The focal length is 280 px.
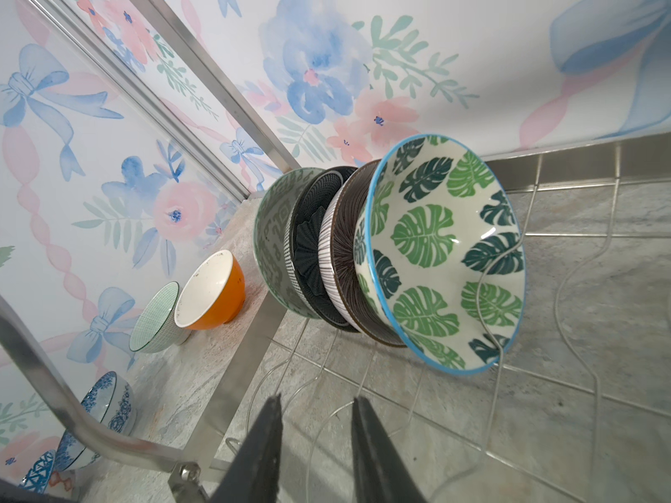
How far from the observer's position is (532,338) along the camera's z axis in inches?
7.61

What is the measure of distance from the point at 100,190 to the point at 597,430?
0.72 m

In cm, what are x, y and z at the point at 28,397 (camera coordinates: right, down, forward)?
(-54.8, 24.4, 46.2)

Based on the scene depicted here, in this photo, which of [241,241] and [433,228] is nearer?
[433,228]

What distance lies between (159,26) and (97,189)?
45.7cm

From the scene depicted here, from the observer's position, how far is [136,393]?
0.45 metres

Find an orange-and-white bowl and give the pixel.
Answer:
(210, 291)

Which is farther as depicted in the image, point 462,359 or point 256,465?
point 462,359

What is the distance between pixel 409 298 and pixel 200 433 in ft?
0.64

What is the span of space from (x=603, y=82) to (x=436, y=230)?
0.587 feet

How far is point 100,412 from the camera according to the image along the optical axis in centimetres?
41.5

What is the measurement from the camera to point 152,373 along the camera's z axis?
45.0 cm

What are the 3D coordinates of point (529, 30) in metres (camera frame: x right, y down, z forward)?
(0.151, -0.162, 0.233)

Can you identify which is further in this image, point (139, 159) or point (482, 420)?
point (139, 159)

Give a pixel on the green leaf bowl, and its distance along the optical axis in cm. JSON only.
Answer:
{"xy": [437, 252], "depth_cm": 21.0}

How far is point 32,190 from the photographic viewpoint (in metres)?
0.45

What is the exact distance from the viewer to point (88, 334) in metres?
0.52

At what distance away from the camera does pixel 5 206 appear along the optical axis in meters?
0.42

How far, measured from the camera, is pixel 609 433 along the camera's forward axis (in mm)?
153
